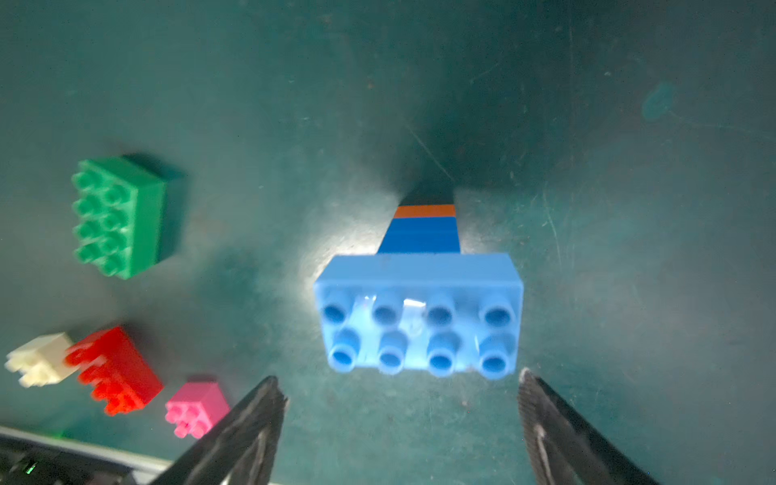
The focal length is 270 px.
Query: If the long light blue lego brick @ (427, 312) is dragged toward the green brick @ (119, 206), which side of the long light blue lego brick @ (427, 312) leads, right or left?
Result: left
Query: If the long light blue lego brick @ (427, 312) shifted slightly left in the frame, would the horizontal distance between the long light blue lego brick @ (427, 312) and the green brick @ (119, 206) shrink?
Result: yes
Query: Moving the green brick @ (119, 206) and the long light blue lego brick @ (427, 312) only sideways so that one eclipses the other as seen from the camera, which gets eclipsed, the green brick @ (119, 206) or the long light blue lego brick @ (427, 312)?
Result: the green brick
